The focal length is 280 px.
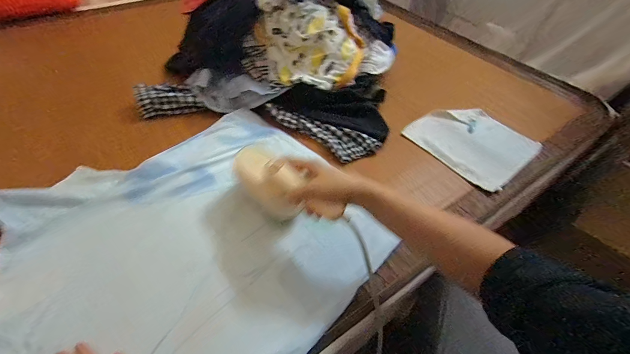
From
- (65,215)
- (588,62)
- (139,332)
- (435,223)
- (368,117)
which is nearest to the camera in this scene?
(435,223)

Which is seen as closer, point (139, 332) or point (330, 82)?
point (139, 332)

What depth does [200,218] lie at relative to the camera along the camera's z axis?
0.51 meters

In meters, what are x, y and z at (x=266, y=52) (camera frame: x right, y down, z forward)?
(-0.109, -0.283, 0.639)

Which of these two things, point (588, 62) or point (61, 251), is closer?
point (61, 251)

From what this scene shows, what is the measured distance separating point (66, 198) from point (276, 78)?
1.514 feet

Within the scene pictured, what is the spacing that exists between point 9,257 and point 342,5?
2.517 feet

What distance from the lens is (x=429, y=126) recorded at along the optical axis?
68.4 cm

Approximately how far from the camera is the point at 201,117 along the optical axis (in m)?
0.68

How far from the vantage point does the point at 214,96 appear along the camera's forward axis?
0.69 metres

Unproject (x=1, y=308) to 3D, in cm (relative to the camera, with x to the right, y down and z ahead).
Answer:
(-42.3, 17.7, 37.7)

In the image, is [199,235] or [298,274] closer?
[298,274]

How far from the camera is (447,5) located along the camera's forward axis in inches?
65.82

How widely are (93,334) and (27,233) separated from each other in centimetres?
19.9

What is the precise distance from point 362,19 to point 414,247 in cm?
60.1

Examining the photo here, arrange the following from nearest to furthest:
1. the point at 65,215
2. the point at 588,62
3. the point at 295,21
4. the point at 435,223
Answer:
the point at 435,223 < the point at 65,215 < the point at 295,21 < the point at 588,62

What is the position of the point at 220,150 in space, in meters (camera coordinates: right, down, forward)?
(-0.204, -0.058, 0.607)

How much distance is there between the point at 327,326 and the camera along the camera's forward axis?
15.88 inches

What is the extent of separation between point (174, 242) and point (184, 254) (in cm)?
2.8

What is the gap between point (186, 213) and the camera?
512 millimetres

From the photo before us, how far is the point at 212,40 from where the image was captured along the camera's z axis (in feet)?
2.16

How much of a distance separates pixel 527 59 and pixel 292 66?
61.84 inches

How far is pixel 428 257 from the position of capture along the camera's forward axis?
36.5cm
